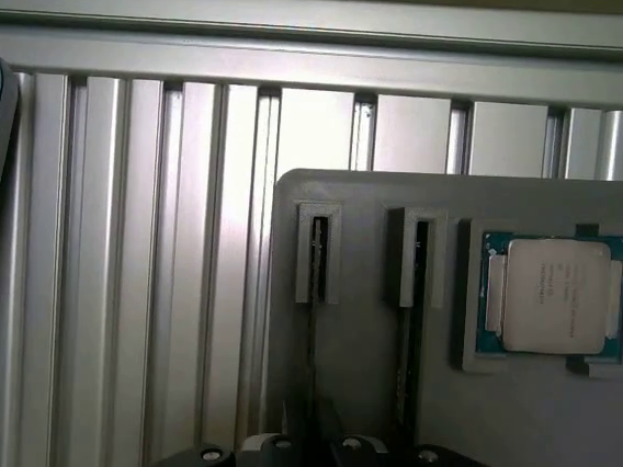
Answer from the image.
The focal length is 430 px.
How broad is the square silver processor? [centimeters] Digits only. Answer: 4.0
At what distance from the camera does the small grey post appear? [centimeters] Digits only. Answer: 15.4
Looking at this photo, what's the depth of the ribbed aluminium bench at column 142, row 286? [centimeters] Digits only. Answer: 18.1
